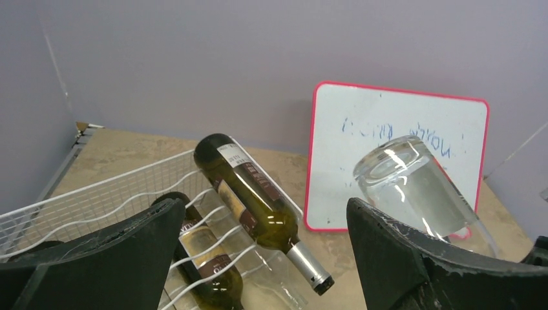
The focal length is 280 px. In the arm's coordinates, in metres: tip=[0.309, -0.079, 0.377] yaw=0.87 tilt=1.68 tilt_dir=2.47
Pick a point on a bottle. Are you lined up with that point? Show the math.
Bottle: at (257, 203)
Spot straight below the gripper: below the image
Error right in the image: about 0.021 m
Error up in the image: about 0.156 m
Image right, in the arm's axes = (cos(yaw), sin(yaw)) = (cos(0.87), sin(0.87)) = (0.645, 0.764)
Image up, in the arm's axes = (-sin(yaw), cos(yaw)) = (-0.764, 0.645)
Move = error right * image right + error up * image up = 0.021 * (0.645, 0.764) + 0.156 * (-0.764, 0.645) = (-0.106, 0.117) m
Target = tip + move = (0.309, -0.079) + (-0.106, 0.117) = (0.203, 0.038) m
Length of the move = sqrt((-0.106)^2 + 0.117^2) = 0.158 m
Lined up (within 0.02 m)? 0.158 >= 0.02, so no
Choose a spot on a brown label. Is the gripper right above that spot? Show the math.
Brown label: at (259, 177)
Spot straight below the gripper: below the image
Error right in the image: about 0.020 m
Error up in the image: about 0.196 m
Image right, in the arm's axes = (cos(yaw), sin(yaw)) = (cos(0.87), sin(0.87)) = (0.645, 0.764)
Image up, in the arm's axes = (-sin(yaw), cos(yaw)) = (-0.764, 0.645)
Move = error right * image right + error up * image up = 0.020 * (0.645, 0.764) + 0.196 * (-0.764, 0.645) = (-0.137, 0.142) m
Target = tip + move = (0.309, -0.079) + (-0.137, 0.142) = (0.172, 0.063) m
Length of the move = sqrt((-0.137)^2 + 0.142^2) = 0.197 m
Lined up (within 0.02 m)? 0.197 >= 0.02, so no
